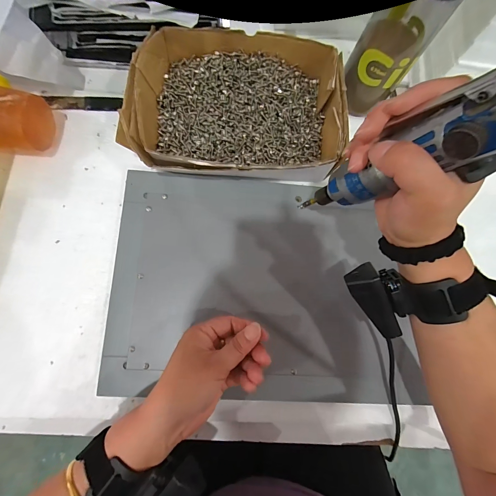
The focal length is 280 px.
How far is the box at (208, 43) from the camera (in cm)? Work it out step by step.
Endpoints: (124, 95), (348, 114)
True span ≈ 27.3 cm
Span in the image = √((348 − 124)² + (114 − 95)²) = 225 px
Distance from the camera = focal length × true span / span in the image = 280 × 27.3 / 225 = 34.0 cm
